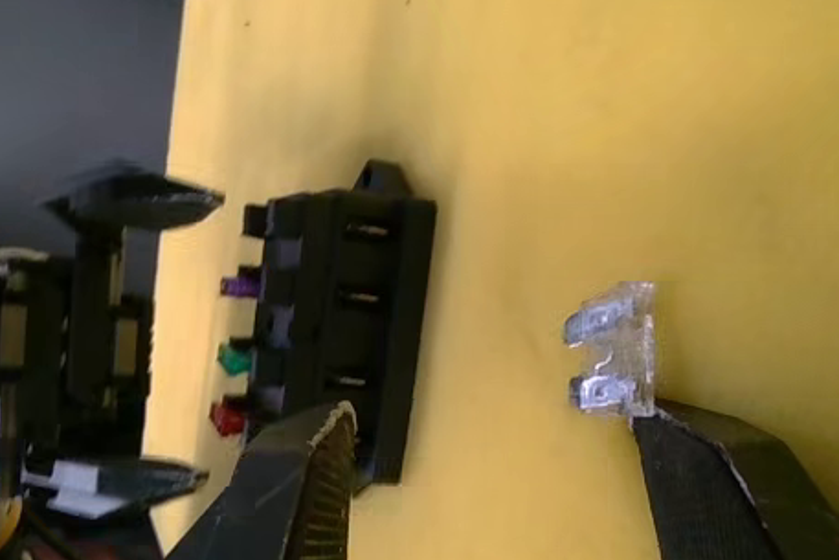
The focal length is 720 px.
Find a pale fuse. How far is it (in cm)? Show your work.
Pixel: (615, 351)
Edges: (608, 293), (612, 416)
Span in pixels = √((612 - 608)² + (416 - 293)²) = 123 px
Physical span ≈ 1.8 cm
Distance from the camera = focal length · physical span / span in pixels = 720 · 1.8 / 123 = 10.5 cm
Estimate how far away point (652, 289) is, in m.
0.101
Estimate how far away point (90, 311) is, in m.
0.230
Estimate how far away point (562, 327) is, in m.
0.118
